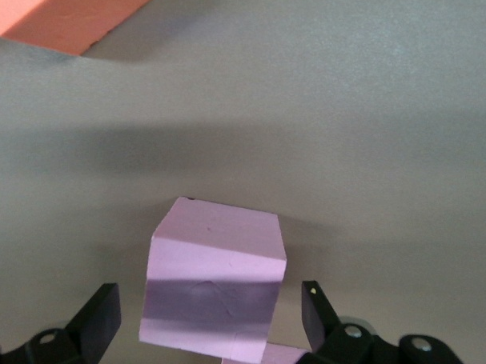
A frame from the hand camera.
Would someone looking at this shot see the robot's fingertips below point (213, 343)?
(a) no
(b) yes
(a)
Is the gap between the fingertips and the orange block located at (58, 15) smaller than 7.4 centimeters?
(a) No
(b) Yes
(a)
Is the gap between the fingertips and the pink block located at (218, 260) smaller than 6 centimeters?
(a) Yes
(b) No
(a)
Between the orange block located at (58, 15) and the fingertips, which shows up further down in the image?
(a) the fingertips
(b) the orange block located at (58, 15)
(a)
